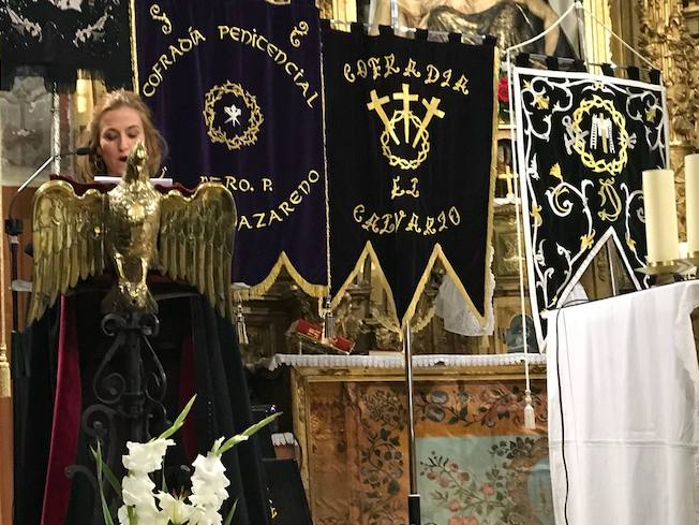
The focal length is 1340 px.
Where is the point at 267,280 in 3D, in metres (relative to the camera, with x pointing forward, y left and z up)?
(5.23, 0.32, -0.07)

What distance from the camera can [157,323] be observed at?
3000 millimetres

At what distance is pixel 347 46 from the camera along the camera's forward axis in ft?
18.3

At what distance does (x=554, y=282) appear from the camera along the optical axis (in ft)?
18.3

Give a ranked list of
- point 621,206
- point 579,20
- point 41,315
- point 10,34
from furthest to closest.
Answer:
point 579,20
point 621,206
point 10,34
point 41,315

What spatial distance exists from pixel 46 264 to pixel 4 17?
1.93 metres

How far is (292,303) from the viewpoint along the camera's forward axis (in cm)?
759

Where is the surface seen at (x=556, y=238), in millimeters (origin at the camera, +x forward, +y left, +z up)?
(5627, -867, 99)

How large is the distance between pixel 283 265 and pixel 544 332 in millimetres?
1314

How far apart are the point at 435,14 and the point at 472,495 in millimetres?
3488

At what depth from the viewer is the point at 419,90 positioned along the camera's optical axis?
5.68 m

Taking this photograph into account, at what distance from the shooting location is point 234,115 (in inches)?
207

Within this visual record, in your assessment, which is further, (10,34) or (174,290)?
(10,34)

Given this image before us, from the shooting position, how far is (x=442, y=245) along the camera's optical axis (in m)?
5.65

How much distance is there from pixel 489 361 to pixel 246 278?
5.82 ft

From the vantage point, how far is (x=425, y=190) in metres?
5.64

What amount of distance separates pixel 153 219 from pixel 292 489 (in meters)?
2.24

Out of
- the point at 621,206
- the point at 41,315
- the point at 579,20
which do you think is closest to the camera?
the point at 41,315

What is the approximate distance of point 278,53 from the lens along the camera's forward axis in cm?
537

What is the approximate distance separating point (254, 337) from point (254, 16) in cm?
262

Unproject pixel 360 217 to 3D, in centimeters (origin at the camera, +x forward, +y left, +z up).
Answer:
(553, -5, 19)

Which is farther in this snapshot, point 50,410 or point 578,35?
point 578,35

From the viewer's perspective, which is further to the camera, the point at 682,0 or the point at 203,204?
the point at 682,0
